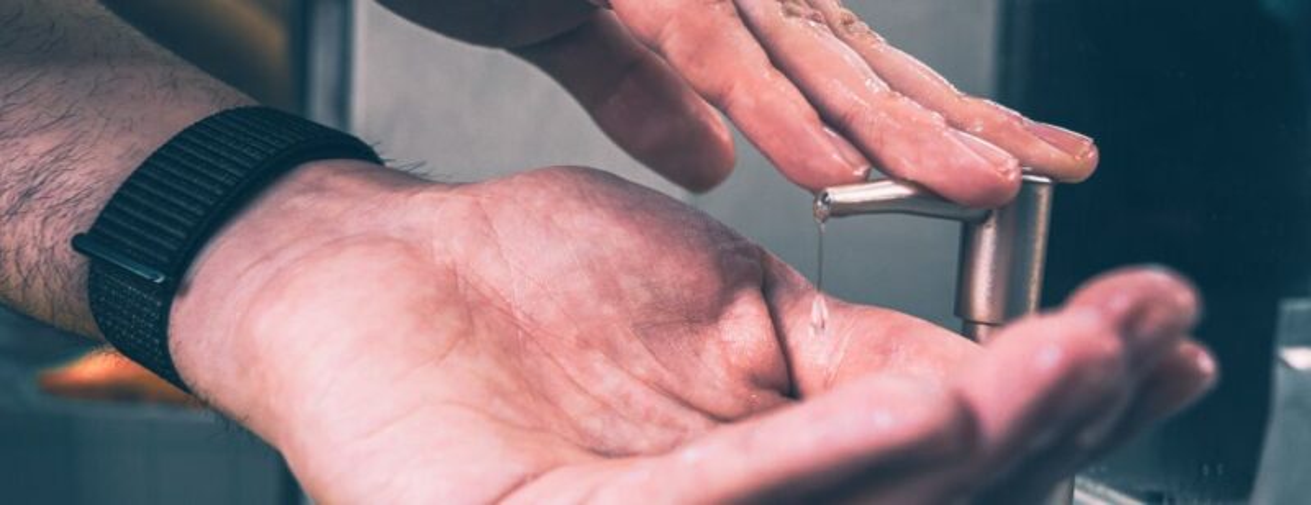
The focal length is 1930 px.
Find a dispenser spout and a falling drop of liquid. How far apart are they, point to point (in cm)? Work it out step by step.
Dispenser spout: at (890, 202), depth ≈ 40.7 cm
Falling drop of liquid: at (820, 289), depth ≈ 44.6 cm
Gap across the image ≈ 2.2 cm
Depth gap = 44.6 − 40.7 = 3.9 cm
Distance = √(gap across the image² + depth gap²) = √(2.2² + 3.9²) = 4.5 cm
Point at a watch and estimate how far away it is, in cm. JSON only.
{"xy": [187, 215], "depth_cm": 47.7}
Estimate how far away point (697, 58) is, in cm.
44.2
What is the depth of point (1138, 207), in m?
0.524
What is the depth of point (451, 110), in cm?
67.3
